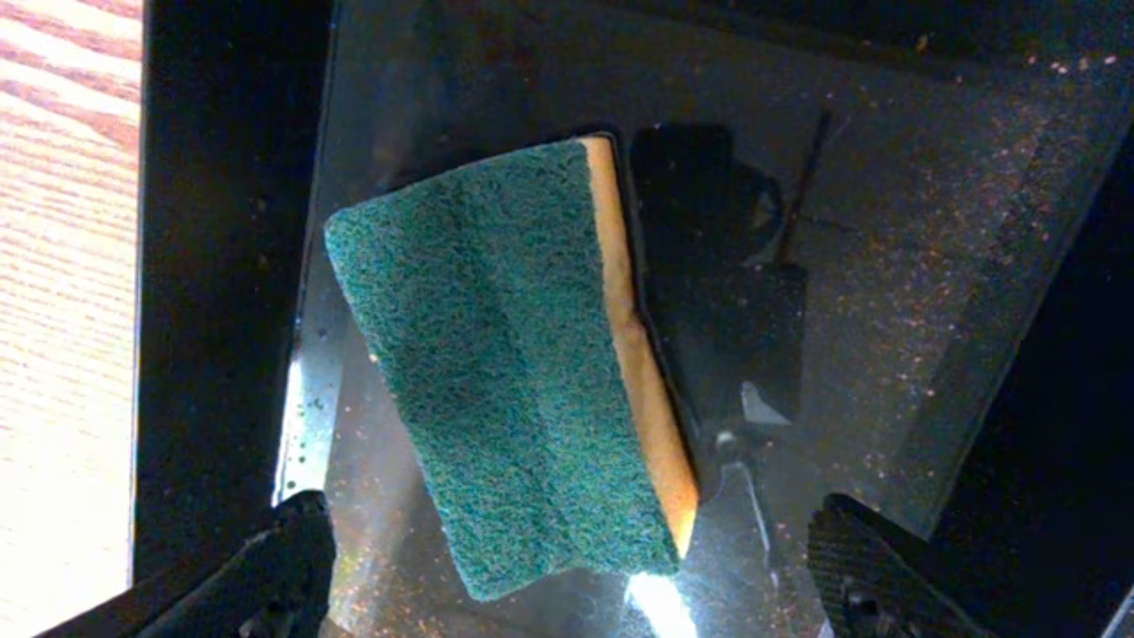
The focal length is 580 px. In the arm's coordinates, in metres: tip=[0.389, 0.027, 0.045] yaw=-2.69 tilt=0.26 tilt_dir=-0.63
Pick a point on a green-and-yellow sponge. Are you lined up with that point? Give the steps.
Green-and-yellow sponge: pixel (505, 371)
Where the gripper would land: (579, 469)
Error right in the image ≈ -0.014 m
Error up in the image ≈ 0.019 m
Image right, in the arm's axes = (cos(yaw), sin(yaw)) = (cos(-2.69), sin(-2.69)) = (-0.900, -0.436)
Image up, in the arm's axes = (-sin(yaw), cos(yaw)) = (0.436, -0.900)
Move = error right × image right + error up × image up = -0.014 × (-0.900, -0.436) + 0.019 × (0.436, -0.900) = (0.021, -0.011) m
Goal = tip + move = (0.389, 0.027) + (0.021, -0.011) = (0.410, 0.016) m
Distance to move = √(0.021² + (-0.011)²) = 0.024 m
Lined up (within 0.02 m)? 0.024 ≥ 0.02, so no
